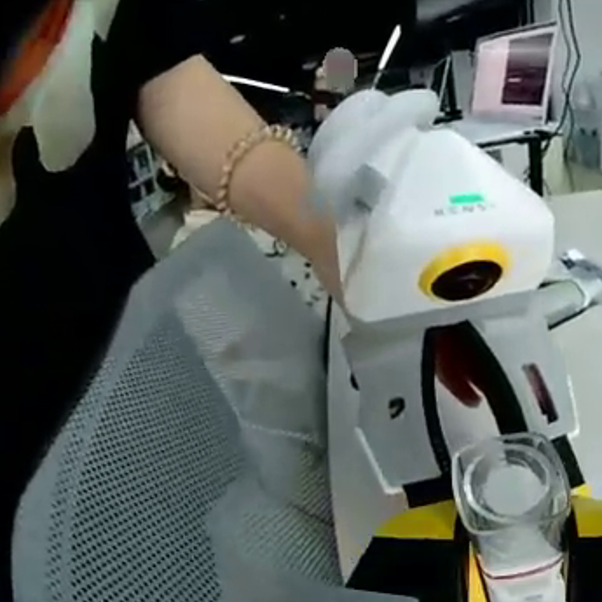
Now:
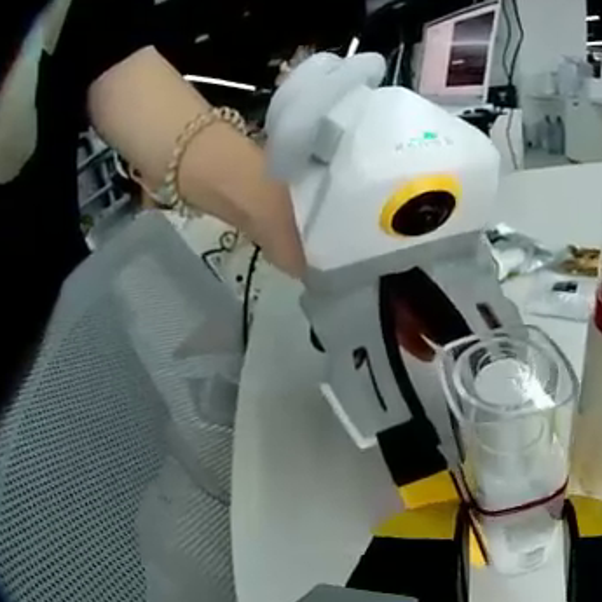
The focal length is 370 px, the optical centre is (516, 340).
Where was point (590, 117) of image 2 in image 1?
out of view
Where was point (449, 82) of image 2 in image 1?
[505, 100]
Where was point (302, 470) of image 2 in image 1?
hidden
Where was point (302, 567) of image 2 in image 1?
hidden
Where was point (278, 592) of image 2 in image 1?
hidden
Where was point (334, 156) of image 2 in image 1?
moved
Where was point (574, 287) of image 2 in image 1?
out of view
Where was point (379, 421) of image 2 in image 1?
moved
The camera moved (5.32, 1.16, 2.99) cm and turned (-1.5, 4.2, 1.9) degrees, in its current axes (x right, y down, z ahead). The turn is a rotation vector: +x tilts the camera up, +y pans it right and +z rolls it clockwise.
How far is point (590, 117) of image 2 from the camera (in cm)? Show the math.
Same point in image 1: out of view, so can't triangulate
Depth by eye: about 318.7 cm
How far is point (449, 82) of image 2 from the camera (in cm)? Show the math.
Same point in image 1: (505, 100)
Lens distortion: too large to triangulate
Depth by eye: about 67.8 cm
